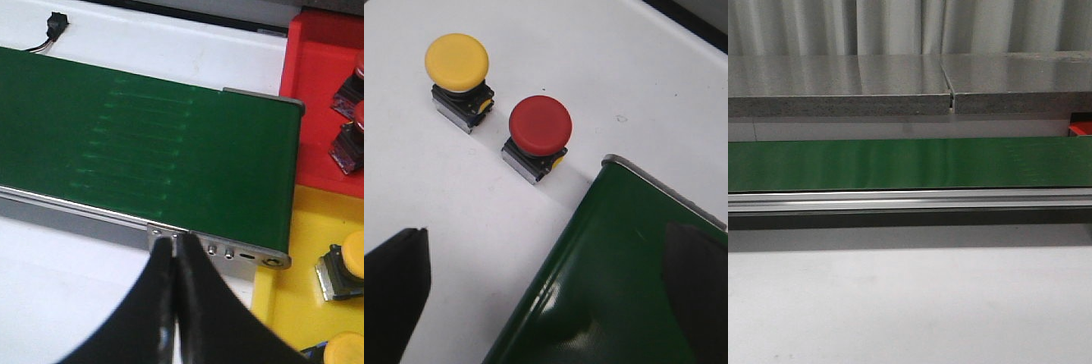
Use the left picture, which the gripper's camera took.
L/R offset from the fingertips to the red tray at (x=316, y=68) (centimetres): 16.9 right
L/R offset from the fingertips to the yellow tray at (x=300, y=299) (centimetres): 10.4 right
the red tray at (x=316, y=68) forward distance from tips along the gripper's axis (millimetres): 408
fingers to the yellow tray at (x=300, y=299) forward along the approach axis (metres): 0.189
